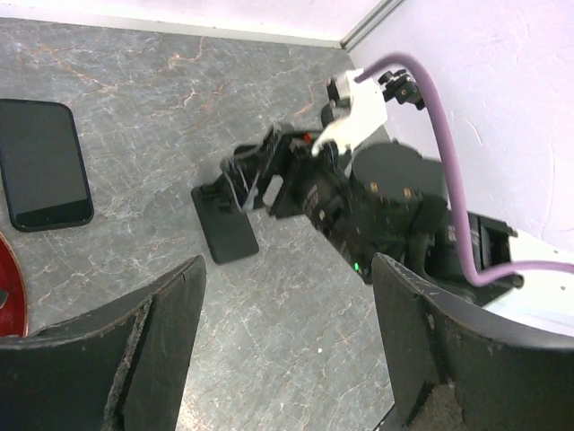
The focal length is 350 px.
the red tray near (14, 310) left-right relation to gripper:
left
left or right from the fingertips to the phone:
left
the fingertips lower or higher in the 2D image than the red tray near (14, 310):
higher
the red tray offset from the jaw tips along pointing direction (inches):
2.3
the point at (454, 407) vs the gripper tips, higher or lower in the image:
lower
